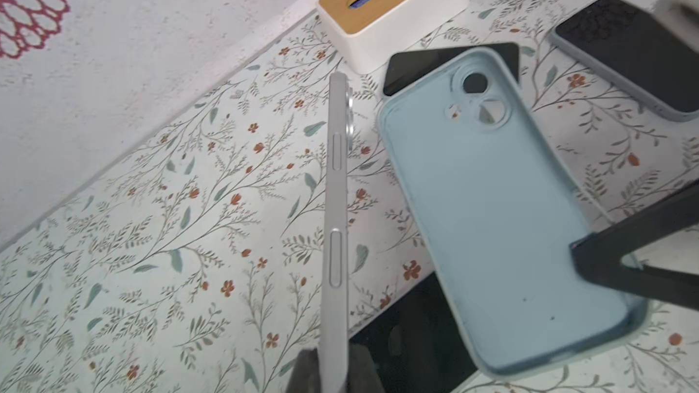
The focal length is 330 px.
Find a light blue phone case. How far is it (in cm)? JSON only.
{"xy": [488, 187], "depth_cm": 17.2}
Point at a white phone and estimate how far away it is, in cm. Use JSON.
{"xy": [332, 347], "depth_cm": 8.2}
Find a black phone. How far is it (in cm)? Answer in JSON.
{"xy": [410, 65], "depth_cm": 40.9}
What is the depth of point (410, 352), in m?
0.258
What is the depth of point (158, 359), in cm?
34.5
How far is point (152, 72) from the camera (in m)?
0.523
